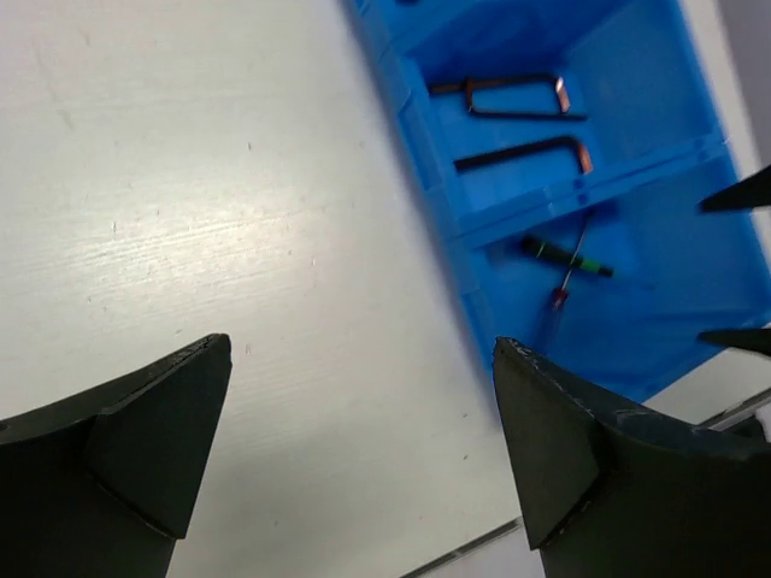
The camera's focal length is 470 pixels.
Straight-line distance, gripper fingertips to the thin screwdriver at pixel [552, 313], in centimeters? No need to be exact. It's 33 cm.
In the left-right direction, how far is the hex key at pixel [470, 163] from the fingers, in centimeters? No need to be exact. Probably 9 cm right.
